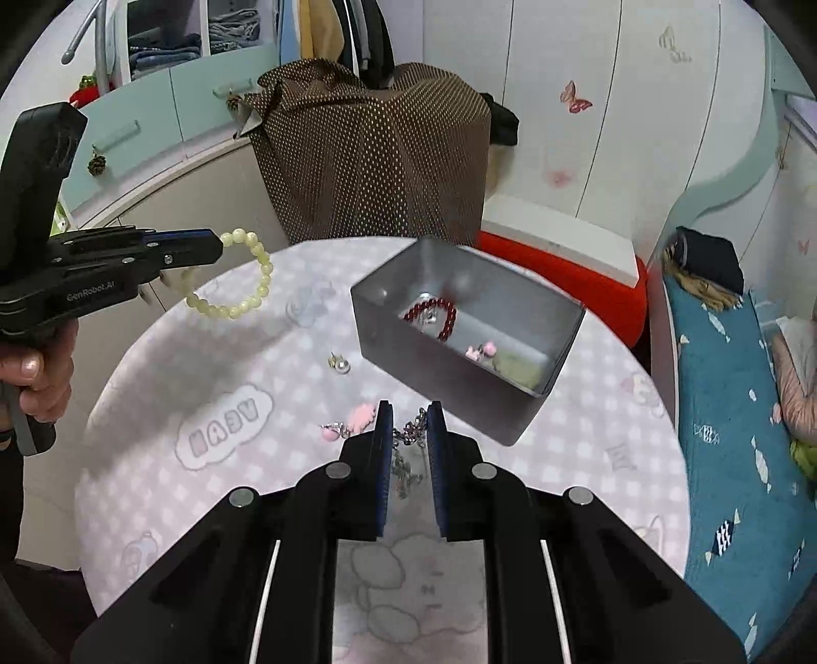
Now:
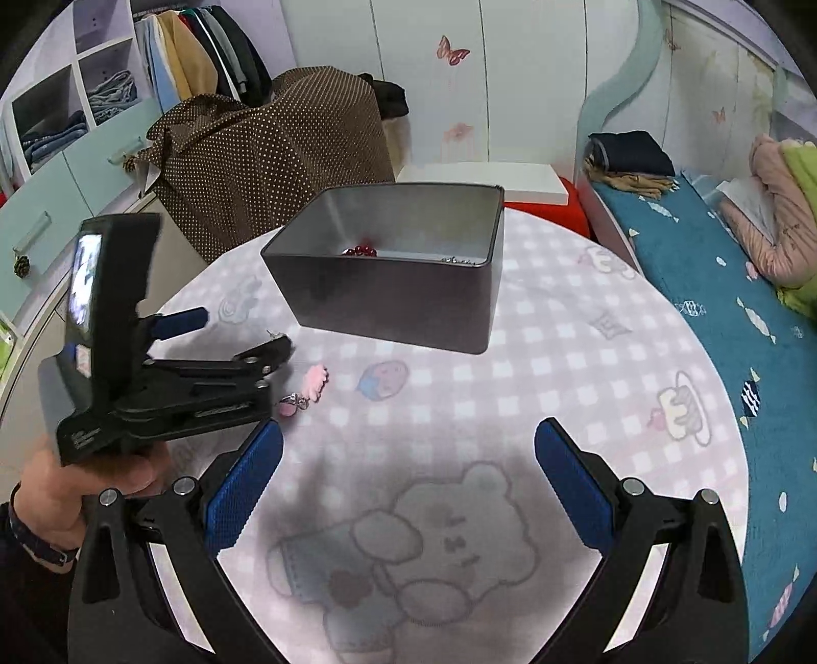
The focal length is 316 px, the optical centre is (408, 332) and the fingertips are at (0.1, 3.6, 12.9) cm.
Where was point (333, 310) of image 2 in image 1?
[397, 360]
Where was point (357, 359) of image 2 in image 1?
[405, 411]
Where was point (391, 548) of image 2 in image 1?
[378, 576]
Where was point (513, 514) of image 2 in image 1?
[480, 584]
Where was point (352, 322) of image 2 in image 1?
[411, 377]
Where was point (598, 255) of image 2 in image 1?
[640, 384]
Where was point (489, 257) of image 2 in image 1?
[547, 382]
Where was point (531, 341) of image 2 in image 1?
[552, 450]
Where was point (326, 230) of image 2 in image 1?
[413, 264]
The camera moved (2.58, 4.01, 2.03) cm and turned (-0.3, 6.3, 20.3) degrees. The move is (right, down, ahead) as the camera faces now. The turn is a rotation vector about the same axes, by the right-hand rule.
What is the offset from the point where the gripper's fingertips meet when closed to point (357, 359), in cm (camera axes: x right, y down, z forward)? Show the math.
Match in image 1: (405, 411)
Lens distortion: small
Without the rotation = (405, 411) rotated by (0.3, -6.3, -20.3) degrees = (398, 412)
Shift in y = 412 - 359 = 53 px
Pixels from centre = 412 - 332 = 80 px
Depth = (focal length × move down - pixels from centre × move ahead) / shift = (316 × 4.01 - 80 × 2.03) / 53 = (1267.16 - 162.4) / 53 = 1104.76 / 53 = 20.8 cm
Right of the camera = (x - centre x) × depth / focal length = (357 - 408) × 20.8 / 316 = -3.4 cm
Down from the camera = (y - centre y) × depth / focal length = (359 - 332) × 20.8 / 316 = 1.8 cm
Offset = (right, down, depth) - fingertips = (-3.4, 1.8, 20.8) - (0.1, 3.6, 12.9) = (-3.5, -1.8, 7.9) cm
Between the fingers? no
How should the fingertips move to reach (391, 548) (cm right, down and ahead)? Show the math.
Match in image 1: (378, 576)
Lens distortion: too large to triangulate
Estimated depth ≈ 12.5 cm
Right of the camera ≈ -0.8 cm
Down from the camera ≈ 10.3 cm
Offset = (right, down, depth) - fingertips = (-0.8, 10.3, 12.5) - (0.1, 3.6, 12.9) = (-0.9, 6.7, -0.4) cm
Between the fingers? no
